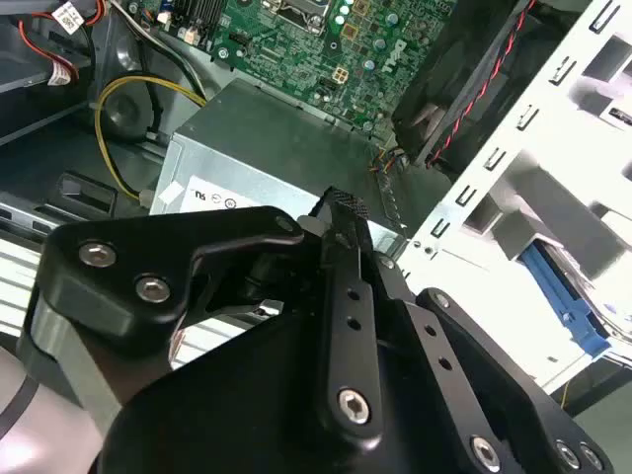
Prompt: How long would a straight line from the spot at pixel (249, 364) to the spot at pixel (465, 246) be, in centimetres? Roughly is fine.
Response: 38 cm

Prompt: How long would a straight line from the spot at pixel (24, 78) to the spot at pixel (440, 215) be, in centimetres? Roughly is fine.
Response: 27 cm

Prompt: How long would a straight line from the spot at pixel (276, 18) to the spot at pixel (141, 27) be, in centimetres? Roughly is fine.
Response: 10 cm

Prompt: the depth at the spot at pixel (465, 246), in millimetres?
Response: 416 mm

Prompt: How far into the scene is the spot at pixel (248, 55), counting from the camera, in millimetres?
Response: 311 mm

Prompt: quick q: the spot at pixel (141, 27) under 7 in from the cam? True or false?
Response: false

